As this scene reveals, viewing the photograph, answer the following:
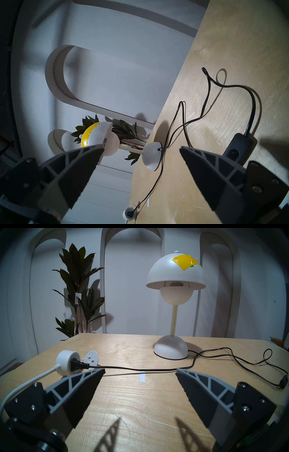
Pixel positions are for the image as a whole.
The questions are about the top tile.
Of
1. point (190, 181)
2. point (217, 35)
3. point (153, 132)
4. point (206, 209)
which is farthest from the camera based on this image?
point (153, 132)

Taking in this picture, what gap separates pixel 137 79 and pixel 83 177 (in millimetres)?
1646

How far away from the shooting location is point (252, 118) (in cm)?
13.6

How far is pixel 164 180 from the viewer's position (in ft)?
1.154

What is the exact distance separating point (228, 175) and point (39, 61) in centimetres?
213.7

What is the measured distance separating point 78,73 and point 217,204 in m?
1.974

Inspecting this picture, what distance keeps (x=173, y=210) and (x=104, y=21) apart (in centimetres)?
167.1

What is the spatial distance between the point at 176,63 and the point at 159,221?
1453 millimetres

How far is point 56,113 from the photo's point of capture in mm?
1682

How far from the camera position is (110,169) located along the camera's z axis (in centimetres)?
234.6

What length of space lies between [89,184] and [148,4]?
3346 millimetres

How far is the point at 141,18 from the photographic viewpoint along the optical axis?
119.1cm

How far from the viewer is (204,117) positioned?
10.48 inches

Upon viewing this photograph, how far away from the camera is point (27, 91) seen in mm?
1544

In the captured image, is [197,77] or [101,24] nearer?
[197,77]

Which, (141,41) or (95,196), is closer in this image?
(141,41)

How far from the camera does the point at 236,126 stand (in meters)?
0.177

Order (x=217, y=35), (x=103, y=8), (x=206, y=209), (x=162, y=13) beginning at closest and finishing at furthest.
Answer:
(x=206, y=209), (x=217, y=35), (x=103, y=8), (x=162, y=13)

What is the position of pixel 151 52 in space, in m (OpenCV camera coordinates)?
(0.084, -0.687, 1.345)

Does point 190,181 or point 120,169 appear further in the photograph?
point 120,169

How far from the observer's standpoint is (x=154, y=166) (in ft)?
1.461

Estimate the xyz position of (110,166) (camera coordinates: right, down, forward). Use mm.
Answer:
(-686, 1112, 2334)

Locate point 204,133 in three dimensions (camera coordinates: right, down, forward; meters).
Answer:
(0.130, 0.045, 0.248)
